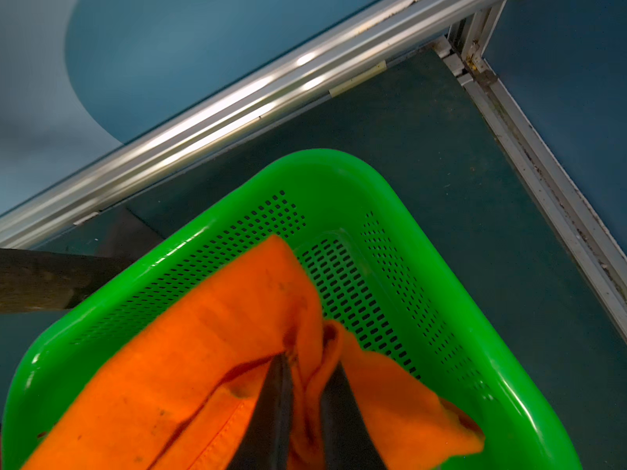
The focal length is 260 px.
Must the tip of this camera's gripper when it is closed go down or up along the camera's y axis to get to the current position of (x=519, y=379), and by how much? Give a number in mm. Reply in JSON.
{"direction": "down", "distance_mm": 21}

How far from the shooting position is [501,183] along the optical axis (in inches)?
10.61

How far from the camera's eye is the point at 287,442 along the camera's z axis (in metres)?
0.065

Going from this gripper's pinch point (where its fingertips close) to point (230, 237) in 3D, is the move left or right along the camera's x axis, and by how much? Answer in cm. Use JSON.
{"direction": "left", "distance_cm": 6.9}

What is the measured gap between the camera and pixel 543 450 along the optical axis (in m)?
0.141

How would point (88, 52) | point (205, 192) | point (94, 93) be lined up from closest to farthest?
point (88, 52) → point (94, 93) → point (205, 192)

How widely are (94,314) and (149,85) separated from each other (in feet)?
0.707

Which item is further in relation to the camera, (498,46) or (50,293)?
(498,46)

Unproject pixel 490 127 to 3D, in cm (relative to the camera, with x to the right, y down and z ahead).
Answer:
(18.1, -10.4, 28.6)

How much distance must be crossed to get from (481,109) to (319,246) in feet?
0.721

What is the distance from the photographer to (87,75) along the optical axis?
0.742 feet

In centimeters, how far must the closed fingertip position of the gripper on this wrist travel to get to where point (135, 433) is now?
7.6

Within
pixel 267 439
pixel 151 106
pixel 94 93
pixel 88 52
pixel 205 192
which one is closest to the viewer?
pixel 267 439

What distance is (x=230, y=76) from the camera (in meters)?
0.280

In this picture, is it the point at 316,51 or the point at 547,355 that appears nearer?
the point at 547,355

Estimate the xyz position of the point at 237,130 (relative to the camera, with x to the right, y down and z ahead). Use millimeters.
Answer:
(-91, -116, 304)

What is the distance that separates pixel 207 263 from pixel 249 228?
0.169 feet

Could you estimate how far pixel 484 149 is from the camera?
0.915 ft

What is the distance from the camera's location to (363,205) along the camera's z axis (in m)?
0.207

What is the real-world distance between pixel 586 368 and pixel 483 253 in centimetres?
10.4

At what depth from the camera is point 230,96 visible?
11.04 inches

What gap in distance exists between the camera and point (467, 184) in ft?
0.903

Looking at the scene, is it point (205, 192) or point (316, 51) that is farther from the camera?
point (205, 192)

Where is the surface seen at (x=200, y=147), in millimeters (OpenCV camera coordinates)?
(-139, -100, 307)

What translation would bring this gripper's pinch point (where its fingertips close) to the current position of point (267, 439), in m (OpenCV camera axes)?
(-0.004, -0.003, -0.033)

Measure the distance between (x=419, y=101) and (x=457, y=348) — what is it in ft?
0.802

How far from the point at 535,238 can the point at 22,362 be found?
0.468 meters
